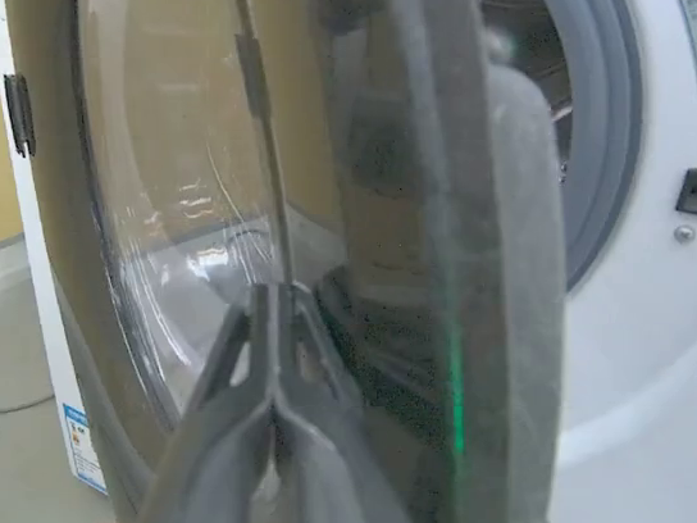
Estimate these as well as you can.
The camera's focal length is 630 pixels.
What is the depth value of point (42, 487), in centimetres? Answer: 72.1 centimetres
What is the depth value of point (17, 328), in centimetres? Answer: 102.8 centimetres
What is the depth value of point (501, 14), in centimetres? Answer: 34.4 centimetres
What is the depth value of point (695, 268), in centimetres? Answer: 33.8 centimetres
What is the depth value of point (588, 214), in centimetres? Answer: 35.0 centimetres
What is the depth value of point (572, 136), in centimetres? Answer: 33.9 centimetres
